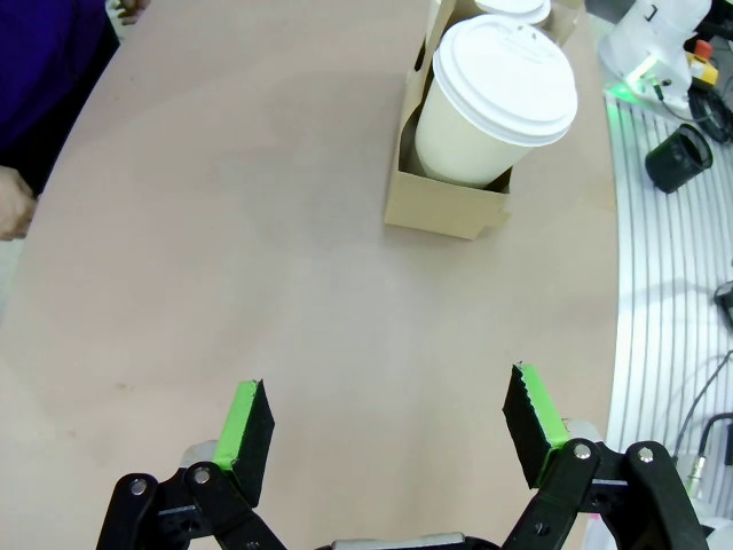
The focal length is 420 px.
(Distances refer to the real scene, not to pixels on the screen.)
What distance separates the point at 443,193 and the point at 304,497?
259mm

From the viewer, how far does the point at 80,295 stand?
0.331 metres

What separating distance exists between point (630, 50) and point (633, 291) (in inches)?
17.28

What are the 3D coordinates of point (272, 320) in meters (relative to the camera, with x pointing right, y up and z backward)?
(-0.078, -0.033, -0.338)

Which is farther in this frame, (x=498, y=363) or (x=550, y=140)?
(x=498, y=363)

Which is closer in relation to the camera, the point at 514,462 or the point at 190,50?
the point at 514,462

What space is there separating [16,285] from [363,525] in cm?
41.6

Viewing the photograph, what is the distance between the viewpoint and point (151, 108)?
38.8cm

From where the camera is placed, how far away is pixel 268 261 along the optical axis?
0.351 meters

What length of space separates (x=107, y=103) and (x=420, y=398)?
0.465 metres

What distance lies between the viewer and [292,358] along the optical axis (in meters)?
0.331

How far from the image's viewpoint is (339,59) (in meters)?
0.416

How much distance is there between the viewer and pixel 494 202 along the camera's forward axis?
0.282 m

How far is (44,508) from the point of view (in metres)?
0.272

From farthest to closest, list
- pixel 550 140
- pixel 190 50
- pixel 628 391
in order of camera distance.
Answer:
pixel 628 391, pixel 190 50, pixel 550 140

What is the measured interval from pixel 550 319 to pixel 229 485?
1.089 ft

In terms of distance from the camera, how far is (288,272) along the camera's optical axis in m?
0.350

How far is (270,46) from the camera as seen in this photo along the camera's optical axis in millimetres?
418

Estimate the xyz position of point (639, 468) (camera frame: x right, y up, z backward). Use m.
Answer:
(0.067, -0.046, -0.079)

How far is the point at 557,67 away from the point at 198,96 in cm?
35.8

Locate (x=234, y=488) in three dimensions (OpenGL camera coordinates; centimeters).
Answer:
(-3.1, -4.9, -8.6)

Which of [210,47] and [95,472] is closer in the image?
[95,472]

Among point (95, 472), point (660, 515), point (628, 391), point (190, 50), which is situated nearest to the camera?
point (660, 515)
